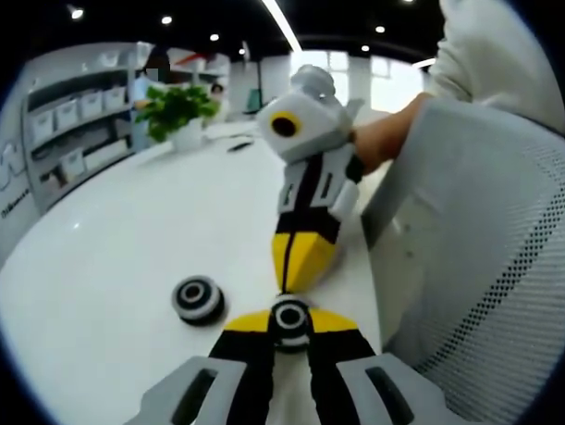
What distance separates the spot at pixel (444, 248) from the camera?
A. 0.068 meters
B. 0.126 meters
B.

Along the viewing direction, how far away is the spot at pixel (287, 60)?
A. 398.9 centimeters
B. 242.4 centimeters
A.

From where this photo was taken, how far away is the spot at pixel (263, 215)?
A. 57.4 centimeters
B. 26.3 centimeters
B.

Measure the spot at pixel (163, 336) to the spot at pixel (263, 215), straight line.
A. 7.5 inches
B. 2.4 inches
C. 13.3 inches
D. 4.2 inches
A.

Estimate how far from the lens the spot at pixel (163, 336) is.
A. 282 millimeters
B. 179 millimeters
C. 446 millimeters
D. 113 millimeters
D.

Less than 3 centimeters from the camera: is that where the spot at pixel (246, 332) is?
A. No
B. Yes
A.

